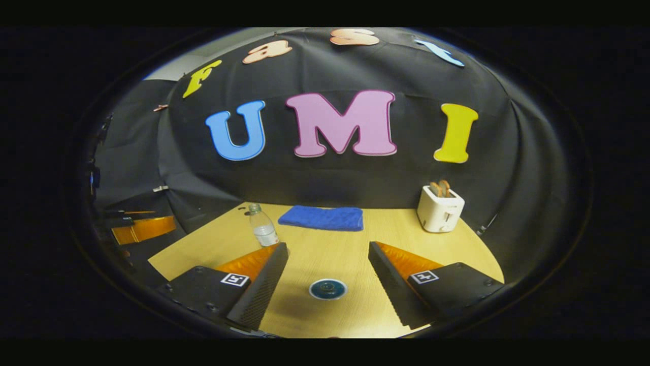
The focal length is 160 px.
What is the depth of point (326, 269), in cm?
39.5
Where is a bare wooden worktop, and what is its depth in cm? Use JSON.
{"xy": [329, 254], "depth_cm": 46.0}
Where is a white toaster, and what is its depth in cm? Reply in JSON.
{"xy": [440, 210], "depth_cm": 41.4}
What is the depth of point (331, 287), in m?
0.319
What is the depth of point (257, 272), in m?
0.085
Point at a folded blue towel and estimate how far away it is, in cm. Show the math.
Position in the image: (321, 217)
Endpoints: (280, 217), (362, 219)
Span in pixels = sqrt((362 - 280)^2 + (219 - 217)^2) = 82 px
True span: about 35.7 cm
Distance = focal length * true span / span in pixels = 160 * 35.7 / 82 = 69.7 cm
